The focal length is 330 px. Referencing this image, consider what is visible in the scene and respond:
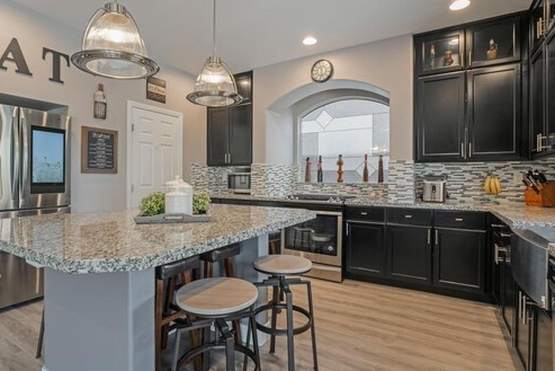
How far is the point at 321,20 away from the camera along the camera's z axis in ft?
10.6

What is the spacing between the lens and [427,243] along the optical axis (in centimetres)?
332

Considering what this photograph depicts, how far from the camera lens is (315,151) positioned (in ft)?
16.3

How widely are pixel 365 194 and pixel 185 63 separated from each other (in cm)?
300

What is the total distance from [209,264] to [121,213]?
2.69ft

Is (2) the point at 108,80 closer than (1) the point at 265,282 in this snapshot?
No

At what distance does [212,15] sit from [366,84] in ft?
6.23

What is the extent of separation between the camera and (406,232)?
3407mm

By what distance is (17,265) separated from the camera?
2776mm

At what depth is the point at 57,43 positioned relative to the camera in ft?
10.4

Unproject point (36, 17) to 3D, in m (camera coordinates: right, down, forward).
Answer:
(-2.29, -1.60, 2.99)

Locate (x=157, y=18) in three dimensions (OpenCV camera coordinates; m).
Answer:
(-1.19, -1.64, 3.15)

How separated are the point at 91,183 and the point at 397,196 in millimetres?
3374

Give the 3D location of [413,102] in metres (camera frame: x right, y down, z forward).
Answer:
(1.47, -0.91, 3.61)

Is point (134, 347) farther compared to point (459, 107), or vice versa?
point (459, 107)

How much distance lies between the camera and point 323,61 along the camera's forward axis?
13.4ft

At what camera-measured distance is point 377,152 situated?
4439 mm

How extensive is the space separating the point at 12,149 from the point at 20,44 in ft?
3.29

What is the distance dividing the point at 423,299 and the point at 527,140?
176 cm

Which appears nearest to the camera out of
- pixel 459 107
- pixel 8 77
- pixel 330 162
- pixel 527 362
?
pixel 527 362

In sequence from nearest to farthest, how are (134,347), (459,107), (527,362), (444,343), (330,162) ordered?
1. (134,347)
2. (527,362)
3. (444,343)
4. (459,107)
5. (330,162)

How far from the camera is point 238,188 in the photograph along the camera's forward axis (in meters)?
5.08

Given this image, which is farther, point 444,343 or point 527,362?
point 444,343
